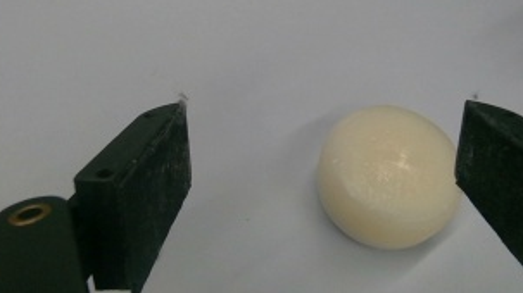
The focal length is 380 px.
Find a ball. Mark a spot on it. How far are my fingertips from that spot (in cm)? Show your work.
Where the fingertips would meet: pixel (318, 124), depth: about 11.2 cm
Ball: pixel (389, 176), depth: about 15.9 cm
Forward = object depth - fingertip depth = 15.9 - 11.2 = 4.7 cm
Right of the fingertips: about 3.5 cm
Down from the fingertips: about 2.5 cm
Distance = sqrt(forward^2 + right^2 + down^2) = sqrt(4.7^2 + 3.5^2 + 2.5^2) = 6.4 cm
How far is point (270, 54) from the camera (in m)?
0.248
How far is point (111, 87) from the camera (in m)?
0.224
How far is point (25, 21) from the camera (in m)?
0.254
